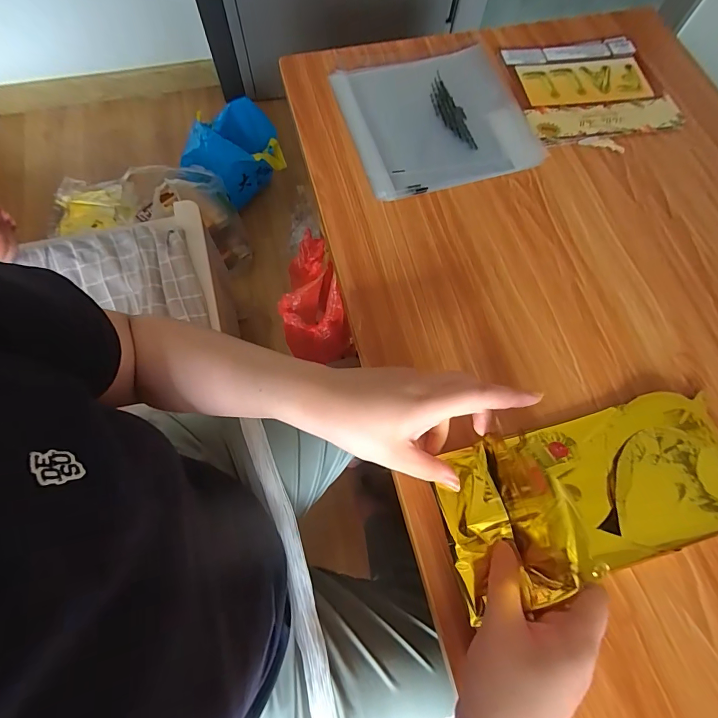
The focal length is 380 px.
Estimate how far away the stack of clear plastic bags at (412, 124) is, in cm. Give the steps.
Edges: (352, 139), (516, 101)
True size ≈ 20.3 cm
Apparent size = √((516 - 352)² + (139 - 101)²) = 168 px
Depth = focal length · true size / apparent size = 380 · 20.3 / 168 = 45.9 cm
